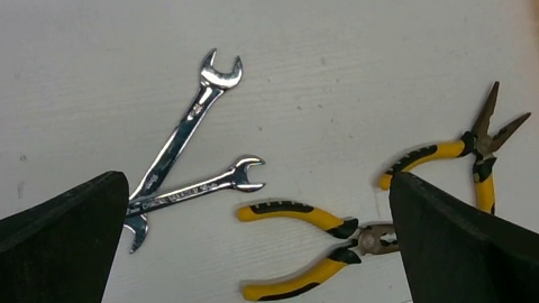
Picture a shutter sliding up over the image from the bottom. Which gets covered first: the pliers at pixel (370, 238) or the silver wrench at pixel (233, 177)? the pliers
If the pliers at pixel (370, 238) were in the middle of the frame, which direction, left or right, would the camera turn to put the silver wrench at pixel (233, 177) there instead? left
To help someone find the pliers at pixel (370, 238), should I tell them to look left of the silver wrench at pixel (233, 177) in the image? no
